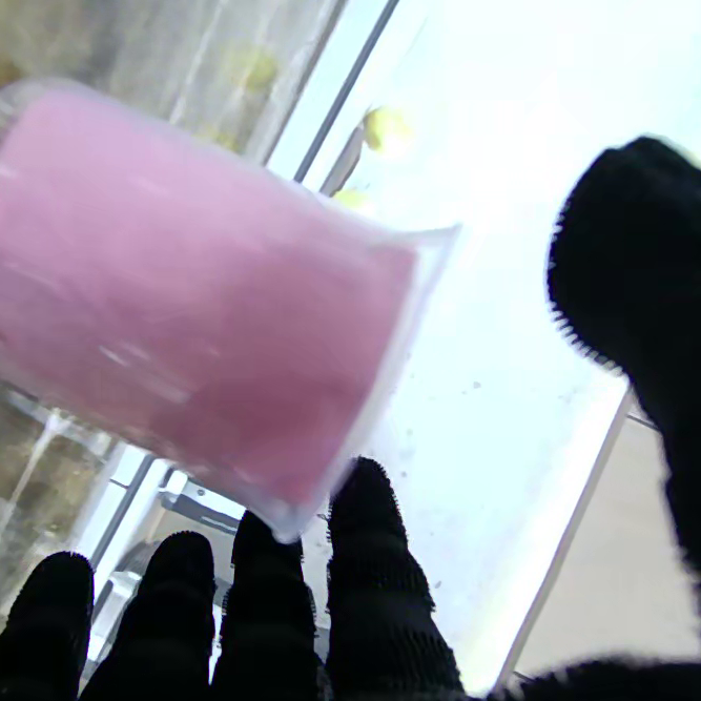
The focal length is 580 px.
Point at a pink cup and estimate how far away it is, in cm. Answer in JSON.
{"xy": [191, 303], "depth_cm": 8.6}
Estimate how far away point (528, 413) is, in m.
0.502
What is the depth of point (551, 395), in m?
0.502
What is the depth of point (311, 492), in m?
0.086
